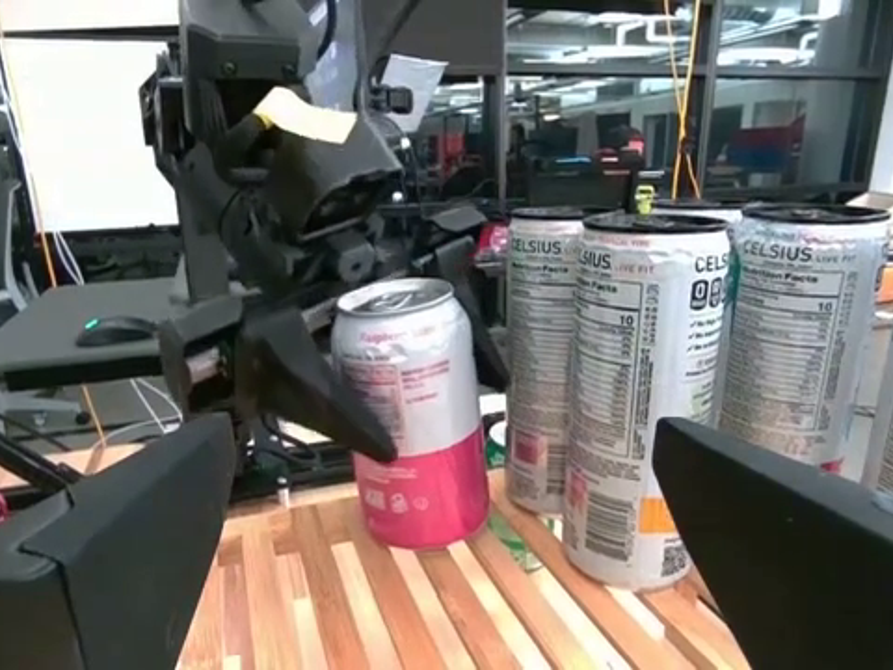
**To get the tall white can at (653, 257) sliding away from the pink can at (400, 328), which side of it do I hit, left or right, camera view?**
left

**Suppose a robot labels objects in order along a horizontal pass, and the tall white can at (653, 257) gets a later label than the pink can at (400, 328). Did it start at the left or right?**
left

